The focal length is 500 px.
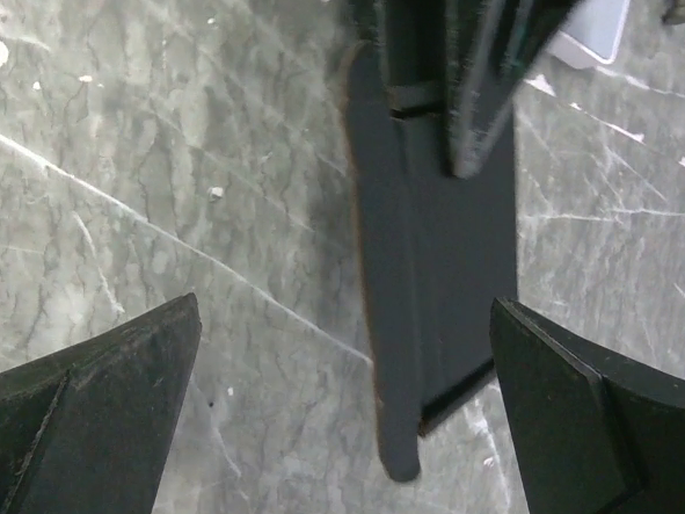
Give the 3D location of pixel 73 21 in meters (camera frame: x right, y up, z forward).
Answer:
(-0.106, 0.093, 0.199)

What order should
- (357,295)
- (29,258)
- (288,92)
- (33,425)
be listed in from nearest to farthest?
(33,425), (29,258), (288,92), (357,295)

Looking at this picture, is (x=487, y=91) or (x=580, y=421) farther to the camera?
(x=487, y=91)

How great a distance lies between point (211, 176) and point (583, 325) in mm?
305

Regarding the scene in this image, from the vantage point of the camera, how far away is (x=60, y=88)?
20.1 cm

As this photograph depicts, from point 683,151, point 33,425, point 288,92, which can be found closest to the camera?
point 33,425

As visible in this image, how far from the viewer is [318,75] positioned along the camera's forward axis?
0.823 feet

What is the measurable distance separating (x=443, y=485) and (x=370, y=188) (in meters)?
0.249

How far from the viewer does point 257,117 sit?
0.240 meters

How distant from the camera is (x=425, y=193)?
0.189 metres

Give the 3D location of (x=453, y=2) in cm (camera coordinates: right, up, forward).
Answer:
(3.8, 8.6, 16.6)

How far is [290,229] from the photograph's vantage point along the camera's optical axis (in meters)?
0.256

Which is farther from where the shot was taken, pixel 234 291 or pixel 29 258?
pixel 234 291

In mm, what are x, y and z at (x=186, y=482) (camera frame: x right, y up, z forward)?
(-76, -110, 250)

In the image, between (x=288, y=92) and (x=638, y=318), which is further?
(x=638, y=318)

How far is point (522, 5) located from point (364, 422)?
229 millimetres

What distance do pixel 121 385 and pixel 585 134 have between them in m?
0.353

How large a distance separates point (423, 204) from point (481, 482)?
9.97 inches

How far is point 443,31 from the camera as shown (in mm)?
178

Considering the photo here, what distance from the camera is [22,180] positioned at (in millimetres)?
200

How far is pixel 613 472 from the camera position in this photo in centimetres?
7.6

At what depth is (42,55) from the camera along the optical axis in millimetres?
196

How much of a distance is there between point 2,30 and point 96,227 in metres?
0.080
